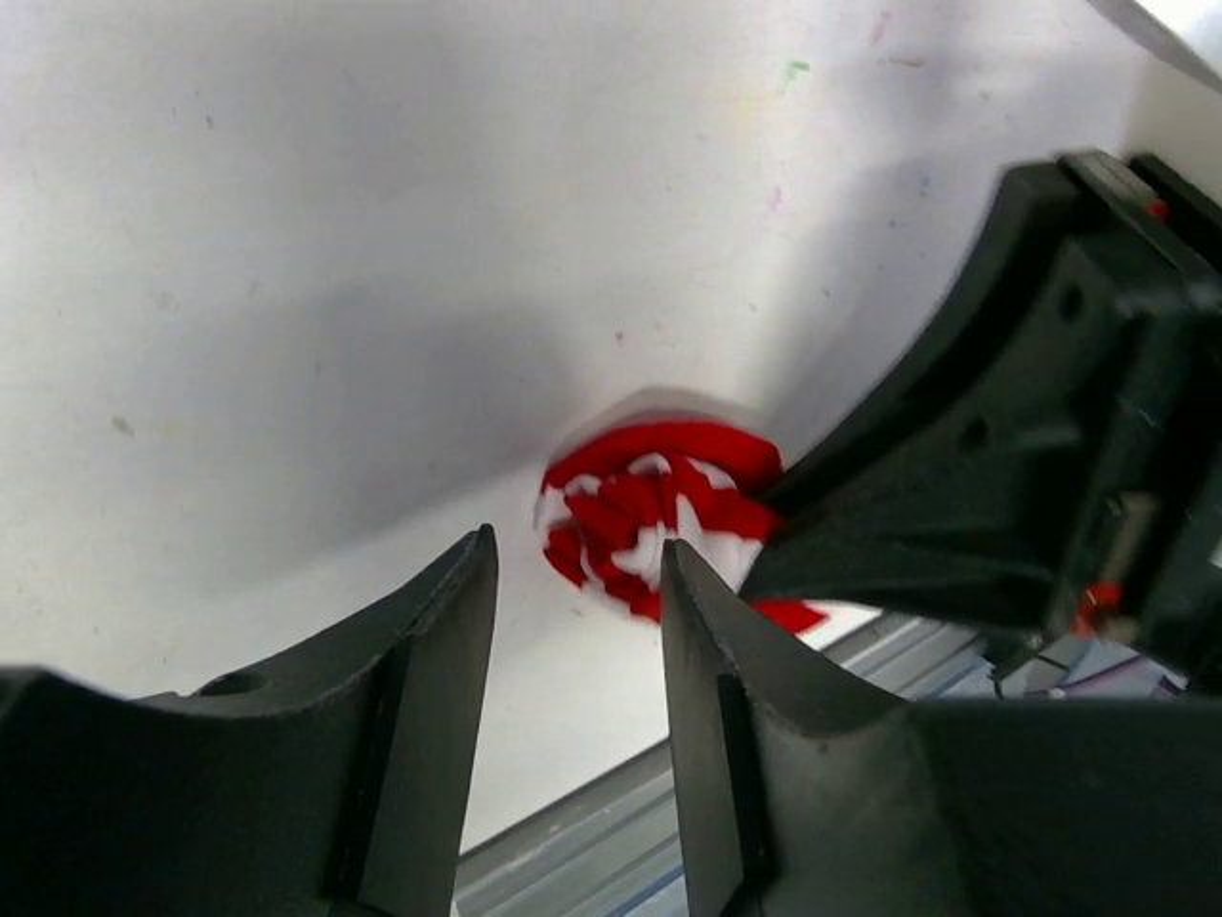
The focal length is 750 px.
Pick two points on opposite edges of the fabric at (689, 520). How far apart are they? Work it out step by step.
True size ~ 6.6 cm
Edge pixels: (535, 520), (779, 520)
Size in the image = 779 - 535 = 244 px
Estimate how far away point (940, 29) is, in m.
0.205
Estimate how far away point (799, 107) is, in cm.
19.0
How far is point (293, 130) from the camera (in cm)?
13.0
